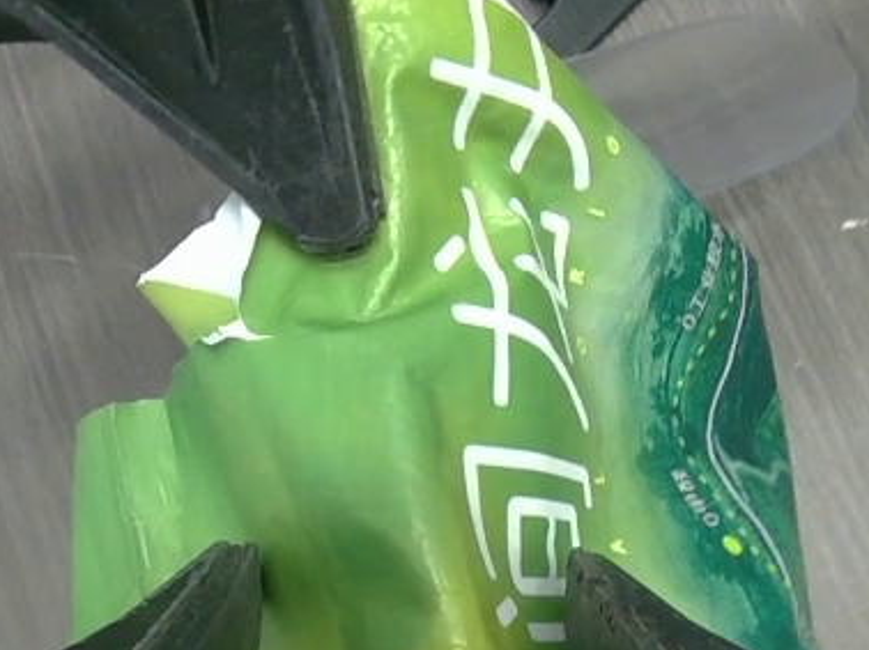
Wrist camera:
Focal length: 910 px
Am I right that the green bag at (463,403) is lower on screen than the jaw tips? no
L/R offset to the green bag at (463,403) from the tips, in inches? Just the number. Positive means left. -0.3
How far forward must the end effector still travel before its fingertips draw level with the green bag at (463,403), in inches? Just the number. 0.7
